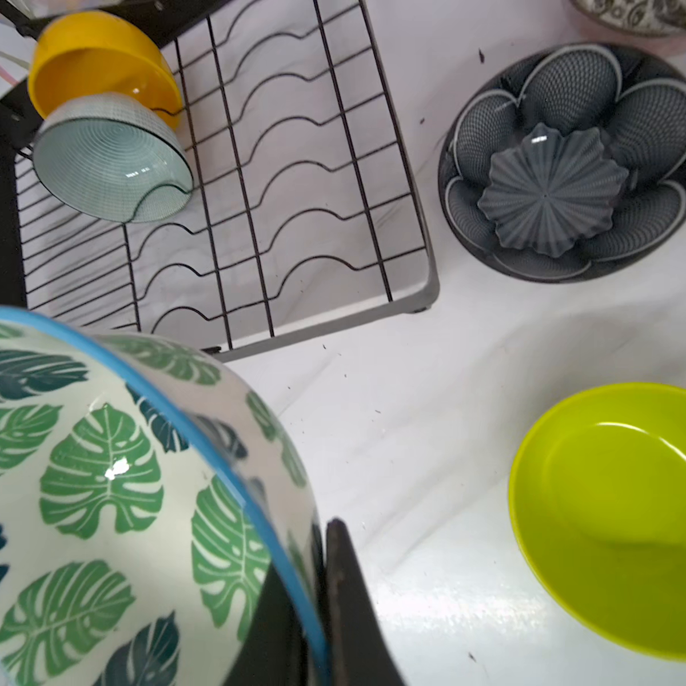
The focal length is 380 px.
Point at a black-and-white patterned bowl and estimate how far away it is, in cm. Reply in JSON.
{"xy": [575, 155], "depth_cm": 22.4}
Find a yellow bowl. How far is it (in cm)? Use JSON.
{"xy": [671, 530], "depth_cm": 20.2}
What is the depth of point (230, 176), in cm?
31.0
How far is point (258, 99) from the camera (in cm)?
30.4
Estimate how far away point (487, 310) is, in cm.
25.4
